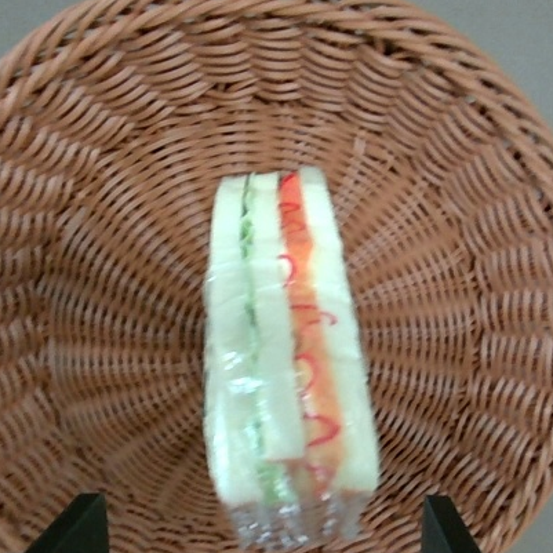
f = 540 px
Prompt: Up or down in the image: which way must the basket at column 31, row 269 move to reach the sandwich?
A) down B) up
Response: A)

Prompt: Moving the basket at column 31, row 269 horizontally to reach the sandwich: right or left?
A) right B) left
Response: A)

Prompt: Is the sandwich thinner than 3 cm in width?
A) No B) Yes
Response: A)

